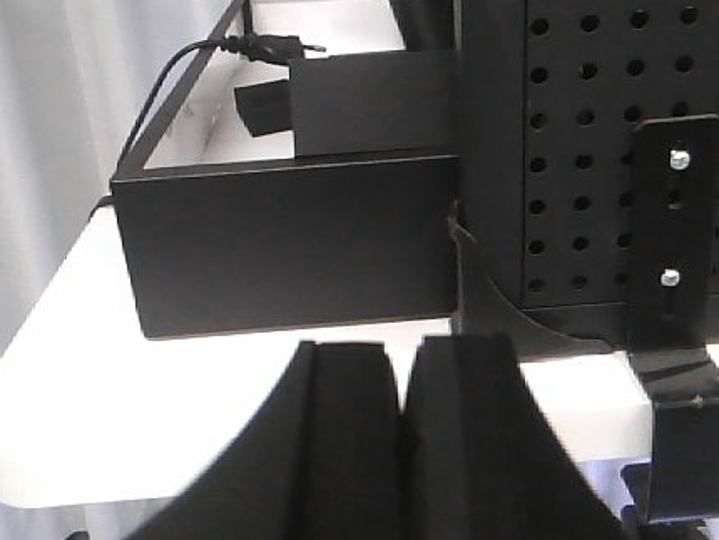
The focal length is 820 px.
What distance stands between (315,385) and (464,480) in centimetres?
2.4

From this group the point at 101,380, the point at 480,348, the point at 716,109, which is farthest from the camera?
the point at 101,380

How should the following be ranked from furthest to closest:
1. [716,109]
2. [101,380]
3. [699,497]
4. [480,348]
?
[101,380] > [699,497] > [716,109] > [480,348]

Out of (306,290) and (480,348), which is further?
(306,290)

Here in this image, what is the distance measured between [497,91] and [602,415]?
0.12 m

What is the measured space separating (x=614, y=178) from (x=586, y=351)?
0.235 feet

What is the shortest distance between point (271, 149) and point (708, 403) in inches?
11.10

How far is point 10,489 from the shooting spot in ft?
1.03

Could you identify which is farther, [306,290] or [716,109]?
[306,290]

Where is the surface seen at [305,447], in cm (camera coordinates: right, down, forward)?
(-0.5, 1.8, 8.6)

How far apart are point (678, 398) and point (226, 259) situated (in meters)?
0.18

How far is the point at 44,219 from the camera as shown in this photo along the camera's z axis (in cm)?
108.2

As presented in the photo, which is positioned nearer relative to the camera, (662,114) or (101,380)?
(662,114)

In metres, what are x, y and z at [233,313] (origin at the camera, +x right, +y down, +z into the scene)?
(-0.052, 0.018, 0.347)

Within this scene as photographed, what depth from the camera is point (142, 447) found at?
307 millimetres

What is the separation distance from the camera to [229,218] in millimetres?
325

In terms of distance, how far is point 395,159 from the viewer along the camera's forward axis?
0.31m

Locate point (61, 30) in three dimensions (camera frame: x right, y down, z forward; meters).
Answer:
(-0.369, -0.297, 1.024)

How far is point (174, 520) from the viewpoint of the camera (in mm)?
74

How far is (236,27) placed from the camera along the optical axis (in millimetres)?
578

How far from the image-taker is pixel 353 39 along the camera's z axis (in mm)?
614

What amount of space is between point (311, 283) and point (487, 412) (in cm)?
25.3

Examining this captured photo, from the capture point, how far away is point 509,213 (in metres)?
0.29
